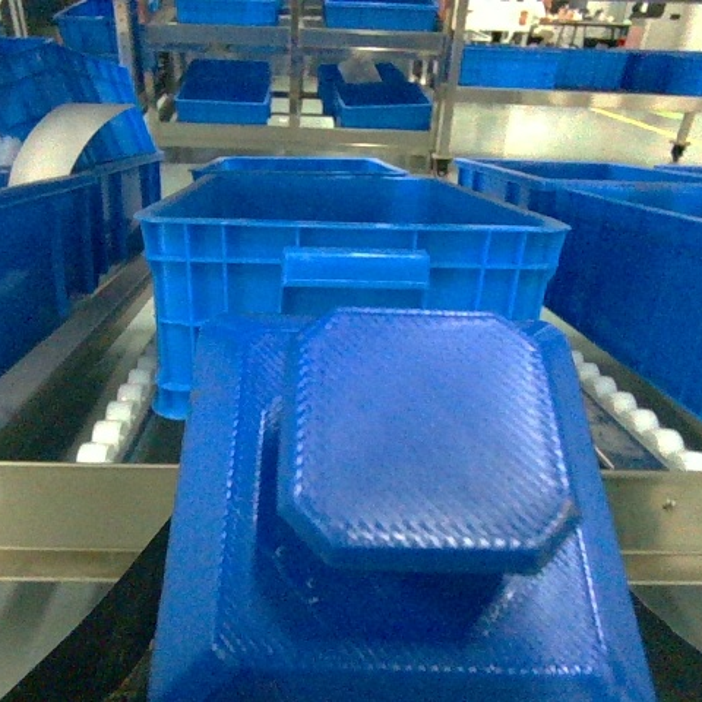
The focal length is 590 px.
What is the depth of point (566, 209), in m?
0.747
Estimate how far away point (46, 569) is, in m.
0.409
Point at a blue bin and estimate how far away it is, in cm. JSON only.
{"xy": [394, 534], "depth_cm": 6.0}
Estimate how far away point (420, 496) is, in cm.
6.2
